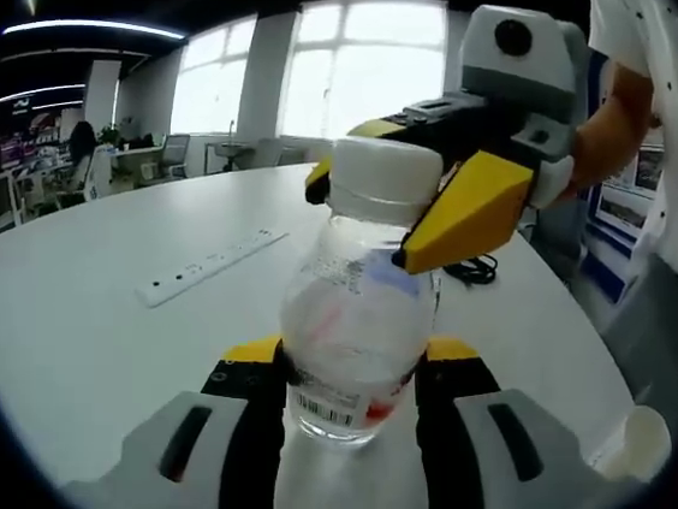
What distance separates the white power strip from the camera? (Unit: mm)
226

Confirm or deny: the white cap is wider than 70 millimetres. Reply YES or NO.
NO.

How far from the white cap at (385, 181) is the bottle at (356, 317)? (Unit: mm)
40

